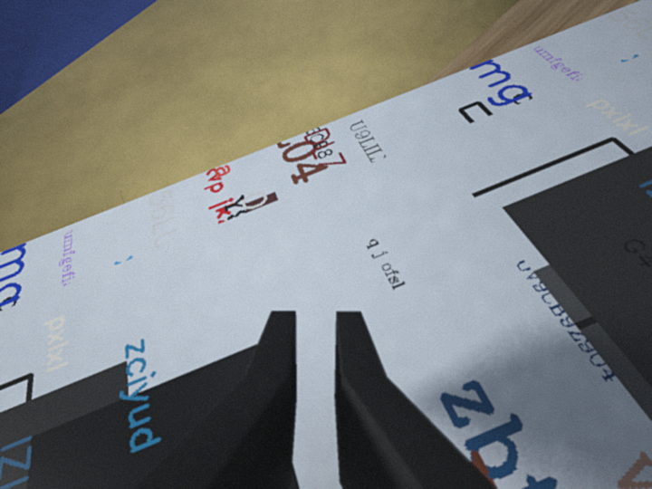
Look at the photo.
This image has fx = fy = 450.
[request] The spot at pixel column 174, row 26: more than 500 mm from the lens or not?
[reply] no
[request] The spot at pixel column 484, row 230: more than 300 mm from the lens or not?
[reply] no
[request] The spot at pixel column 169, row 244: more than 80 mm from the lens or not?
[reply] yes
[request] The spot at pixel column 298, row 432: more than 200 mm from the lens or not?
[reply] no
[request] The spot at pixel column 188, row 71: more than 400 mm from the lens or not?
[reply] no
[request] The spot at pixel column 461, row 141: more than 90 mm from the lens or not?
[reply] yes
